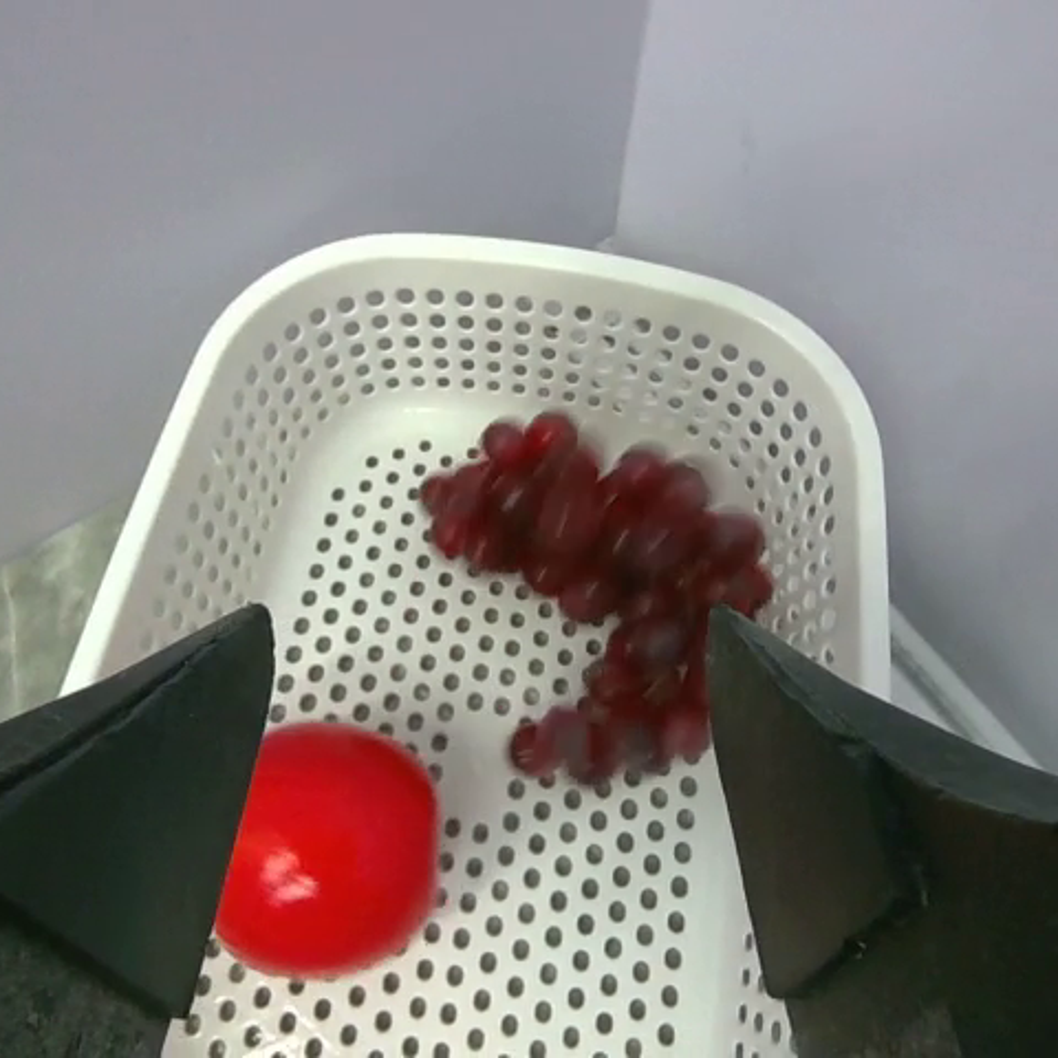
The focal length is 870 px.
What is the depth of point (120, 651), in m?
0.265
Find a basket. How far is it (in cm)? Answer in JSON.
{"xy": [589, 931], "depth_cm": 30.6}
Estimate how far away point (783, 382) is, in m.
0.326
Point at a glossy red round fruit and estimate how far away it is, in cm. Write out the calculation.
Position in the image: (333, 869)
Endpoints: (306, 978), (370, 735)
Span in the image = √((370 - 306)² + (978 - 735)²) = 251 px
True span ≈ 7.1 cm
Distance from the camera = focal length · true span / span in the image = 870 · 7.1 / 251 = 24.6 cm
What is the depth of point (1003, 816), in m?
0.063
